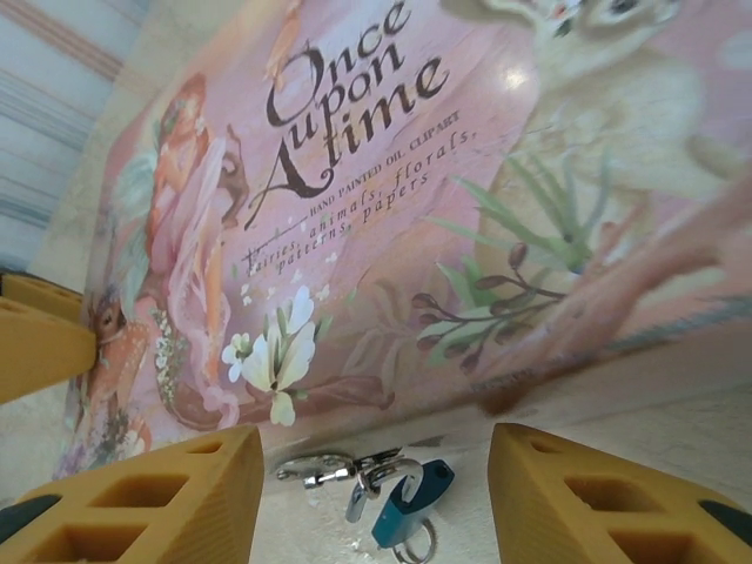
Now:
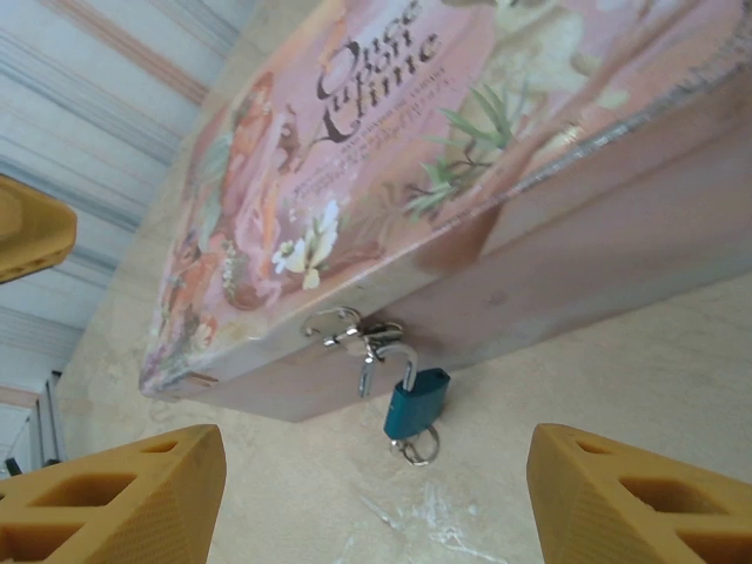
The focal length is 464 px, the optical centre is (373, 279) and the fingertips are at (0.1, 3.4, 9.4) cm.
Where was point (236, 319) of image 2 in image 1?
[178, 437]
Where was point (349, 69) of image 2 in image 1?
[311, 89]
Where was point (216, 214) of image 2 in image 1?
[142, 268]
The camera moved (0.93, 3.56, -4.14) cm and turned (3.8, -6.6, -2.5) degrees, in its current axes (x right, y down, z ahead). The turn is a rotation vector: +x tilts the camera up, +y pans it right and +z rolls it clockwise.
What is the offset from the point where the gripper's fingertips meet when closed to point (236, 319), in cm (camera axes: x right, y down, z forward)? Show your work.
Match in image 1: (178, 437)
Lens distortion: small
Without the rotation = (178, 437) rotated by (-3.8, 6.6, 2.5) degrees = (227, 457)
Disparity in y = 457 - 319 = 138 px
Pixels from centre = 457 - 279 = 178 px
Depth = (focal length * move down - pixels from centre * move ahead) / disparity = (464 * 3.56 - 178 * (-4.14)) / 138 = (1651.84 - (-736.92)) / 138 = 2388.76 / 138 = 17.3 cm
Right of the camera = (x - centre x) * depth / focal length = (236 - 373) * 17.3 / 464 = -5.1 cm
Down from the camera = (y - centre y) * depth / focal length = (319 - 279) * 17.3 / 464 = 1.5 cm
Offset = (right, down, depth) - fingertips = (-5.1, 1.5, 17.3) - (0.1, 3.4, 9.4) = (-5.2, -1.9, 7.9) cm
Is that point where the fingertips would close? no
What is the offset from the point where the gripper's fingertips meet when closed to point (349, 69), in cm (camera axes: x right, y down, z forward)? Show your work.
Match in image 1: (311, 89)
Lens distortion: small
Without the rotation = (311, 89) rotated by (-3.8, 6.6, 2.5) degrees = (373, 124)
Disparity in y = 124 - 69 = 55 px
Pixels from centre = 124 - 279 = -155 px
Depth = (focal length * move down - pixels from centre * move ahead) / disparity = (464 * 3.56 - (-155) * (-4.14)) / 55 = (1651.84 - 641.7) / 55 = 1010.14 / 55 = 18.4 cm
Right of the camera = (x - centre x) * depth / focal length = (349 - 373) * 18.4 / 464 = -1.0 cm
Down from the camera = (y - centre y) * depth / focal length = (69 - 279) * 18.4 / 464 = -8.3 cm
Offset = (right, down, depth) - fingertips = (-1.0, -8.3, 18.4) - (0.1, 3.4, 9.4) = (-1.1, -11.7, 9.0) cm
Is that point where the fingertips would close? no
